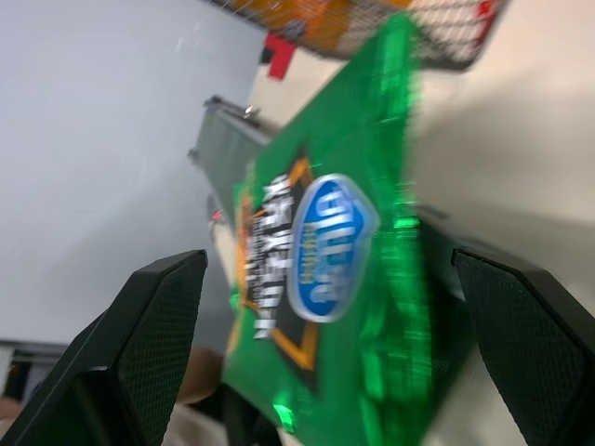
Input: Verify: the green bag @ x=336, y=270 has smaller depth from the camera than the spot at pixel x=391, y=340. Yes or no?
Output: No.
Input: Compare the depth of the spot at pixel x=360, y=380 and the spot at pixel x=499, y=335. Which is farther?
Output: The spot at pixel x=360, y=380.
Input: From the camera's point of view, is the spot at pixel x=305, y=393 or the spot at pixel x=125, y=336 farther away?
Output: The spot at pixel x=305, y=393.
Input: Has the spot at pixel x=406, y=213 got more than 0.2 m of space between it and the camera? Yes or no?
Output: No.
